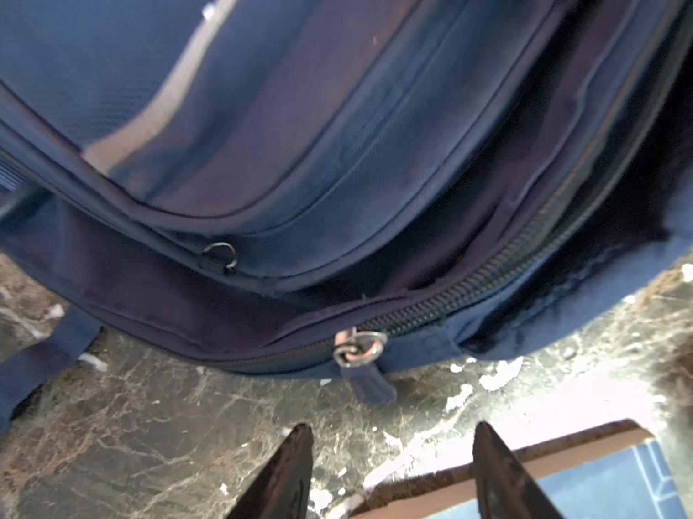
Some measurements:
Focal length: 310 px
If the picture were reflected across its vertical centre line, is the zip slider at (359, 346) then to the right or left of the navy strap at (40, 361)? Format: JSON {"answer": "left"}
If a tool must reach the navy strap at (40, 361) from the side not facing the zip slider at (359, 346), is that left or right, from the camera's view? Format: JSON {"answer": "left"}
